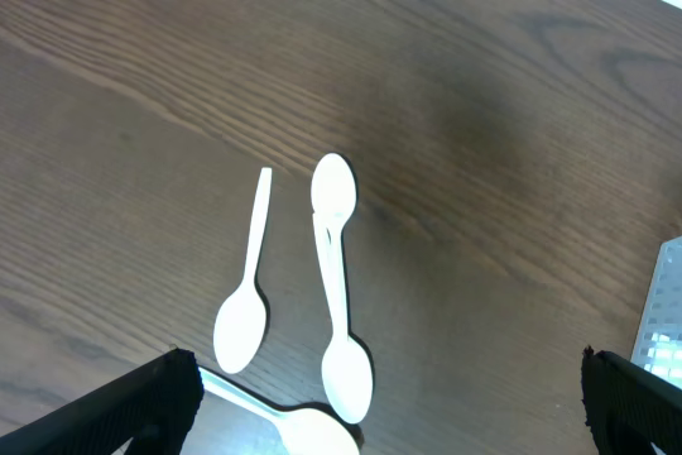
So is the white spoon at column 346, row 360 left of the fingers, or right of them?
Left.
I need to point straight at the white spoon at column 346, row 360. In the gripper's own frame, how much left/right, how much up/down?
3.2 cm left, 16.4 cm down.
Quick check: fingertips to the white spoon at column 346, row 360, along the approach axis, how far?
17.4 cm.
